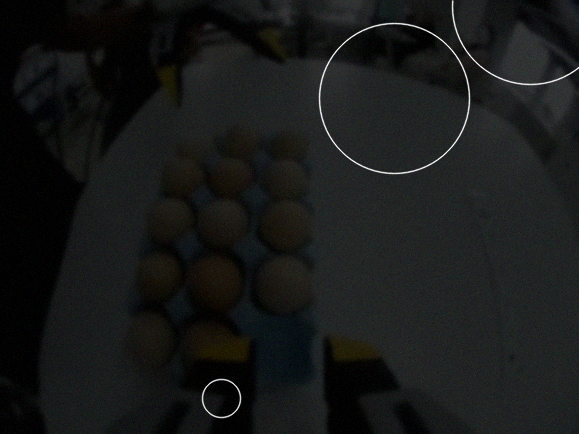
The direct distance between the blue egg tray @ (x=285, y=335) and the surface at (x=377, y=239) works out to 124 millimetres.
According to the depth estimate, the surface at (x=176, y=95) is 176 millimetres from the camera.
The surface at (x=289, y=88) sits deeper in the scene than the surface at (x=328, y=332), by 224 millimetres.
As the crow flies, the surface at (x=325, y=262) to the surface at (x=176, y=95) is 210 millimetres.
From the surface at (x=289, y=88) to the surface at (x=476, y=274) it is 420 millimetres.
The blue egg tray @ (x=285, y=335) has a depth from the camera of 136 millimetres.
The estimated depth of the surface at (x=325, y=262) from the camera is 191 millimetres.
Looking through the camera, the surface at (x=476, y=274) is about 184 millimetres away.
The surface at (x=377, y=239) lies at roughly 205 millimetres from the camera.
